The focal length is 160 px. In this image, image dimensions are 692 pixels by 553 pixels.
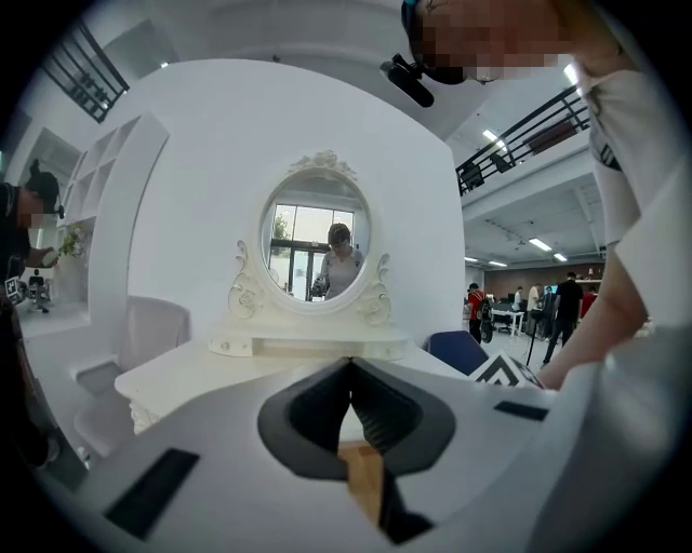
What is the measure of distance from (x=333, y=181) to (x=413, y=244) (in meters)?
0.46

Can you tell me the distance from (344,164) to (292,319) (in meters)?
0.67

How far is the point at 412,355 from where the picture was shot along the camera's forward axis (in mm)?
574

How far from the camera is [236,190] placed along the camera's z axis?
572 mm

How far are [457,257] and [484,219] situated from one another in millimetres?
2521

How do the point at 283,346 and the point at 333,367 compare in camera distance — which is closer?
the point at 333,367

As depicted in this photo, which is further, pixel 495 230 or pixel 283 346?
pixel 495 230

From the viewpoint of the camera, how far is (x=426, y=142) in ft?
2.53

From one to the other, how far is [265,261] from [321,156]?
1.653 feet

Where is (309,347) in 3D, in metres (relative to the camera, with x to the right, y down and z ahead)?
(-0.129, 0.247, 0.541)

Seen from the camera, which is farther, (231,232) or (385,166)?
(385,166)

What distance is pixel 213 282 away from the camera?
556mm

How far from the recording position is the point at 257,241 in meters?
0.57

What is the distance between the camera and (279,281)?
60.2 cm

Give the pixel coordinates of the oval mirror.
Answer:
[315, 239]

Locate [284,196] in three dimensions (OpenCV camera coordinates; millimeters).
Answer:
(-256, -340, 616)

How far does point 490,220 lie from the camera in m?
2.31

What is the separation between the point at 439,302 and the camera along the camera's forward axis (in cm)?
75.3
